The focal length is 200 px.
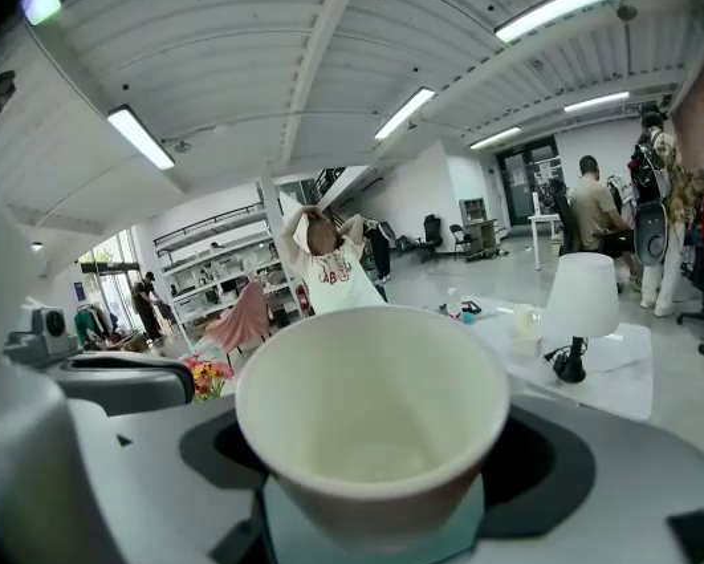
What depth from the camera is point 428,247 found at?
484.3cm

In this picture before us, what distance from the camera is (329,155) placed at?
151.56 inches

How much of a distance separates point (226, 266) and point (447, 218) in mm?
4695

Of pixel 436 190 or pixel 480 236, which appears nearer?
pixel 480 236

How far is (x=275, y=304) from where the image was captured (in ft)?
11.129

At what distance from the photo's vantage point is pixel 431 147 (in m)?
4.041

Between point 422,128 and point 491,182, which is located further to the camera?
point 491,182

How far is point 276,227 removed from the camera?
348.4 cm

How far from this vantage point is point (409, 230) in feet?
18.052

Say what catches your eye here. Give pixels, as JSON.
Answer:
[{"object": "empty cup", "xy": [373, 412]}]

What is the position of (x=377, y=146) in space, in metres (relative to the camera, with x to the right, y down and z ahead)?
(0.505, -3.000, 3.971)

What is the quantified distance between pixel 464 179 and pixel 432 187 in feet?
2.575

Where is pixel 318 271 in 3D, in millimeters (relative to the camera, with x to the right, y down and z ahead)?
(-197, -63, 1188)

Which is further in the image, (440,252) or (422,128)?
(440,252)

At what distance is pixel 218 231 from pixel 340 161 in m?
2.763

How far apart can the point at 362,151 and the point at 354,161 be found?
32.5cm

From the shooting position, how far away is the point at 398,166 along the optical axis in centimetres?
499.9

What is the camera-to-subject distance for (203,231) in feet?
9.617
